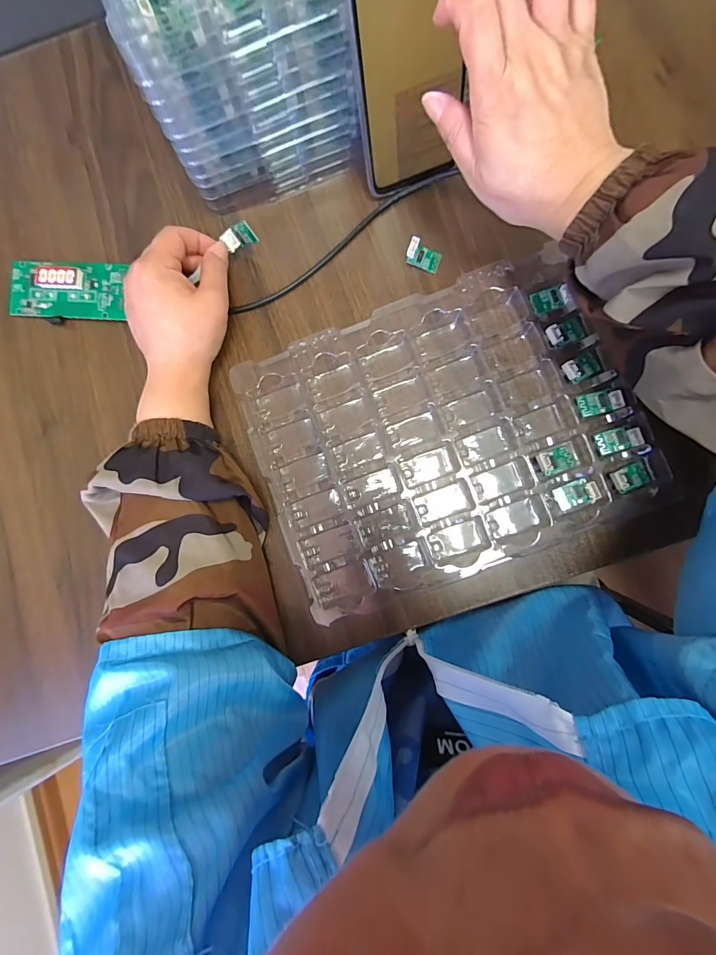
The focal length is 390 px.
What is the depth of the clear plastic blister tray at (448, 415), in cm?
29.3
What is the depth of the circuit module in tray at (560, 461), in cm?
29.0
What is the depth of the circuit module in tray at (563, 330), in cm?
29.5
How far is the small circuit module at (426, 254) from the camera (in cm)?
31.1
